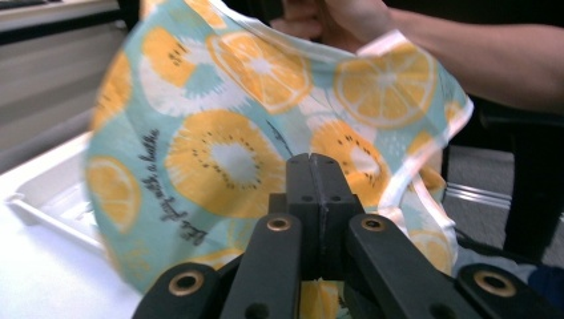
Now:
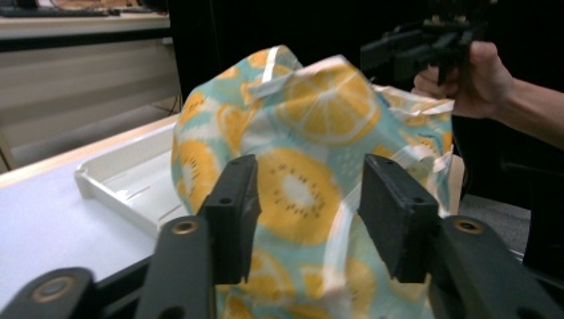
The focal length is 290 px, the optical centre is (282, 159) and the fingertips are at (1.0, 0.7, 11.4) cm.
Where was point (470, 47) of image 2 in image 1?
out of view
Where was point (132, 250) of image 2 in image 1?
[88, 281]
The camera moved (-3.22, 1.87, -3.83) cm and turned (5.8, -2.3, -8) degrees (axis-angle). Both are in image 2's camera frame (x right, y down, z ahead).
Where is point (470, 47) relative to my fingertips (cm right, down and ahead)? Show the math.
In image 1: out of view, so can't triangulate
Depth ≈ 27.4 cm
Right of the camera ≈ 18.0 cm
Down from the camera ≈ -10.8 cm
Offset = (right, down, depth) − fingertips = (18.0, -10.8, 27.4) − (1.0, 0.7, 11.4) = (17.0, -11.5, 16.0) cm
Between the fingers? no
